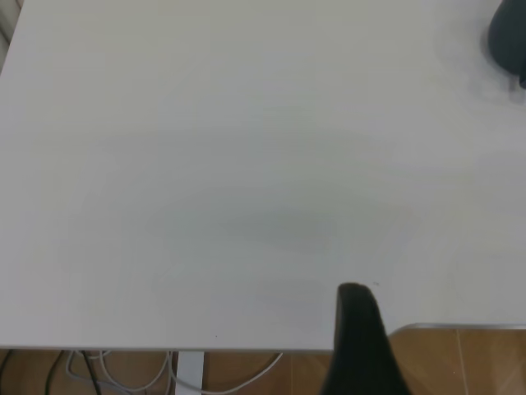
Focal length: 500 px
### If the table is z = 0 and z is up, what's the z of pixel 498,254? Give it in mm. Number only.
0

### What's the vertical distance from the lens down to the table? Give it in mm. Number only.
459

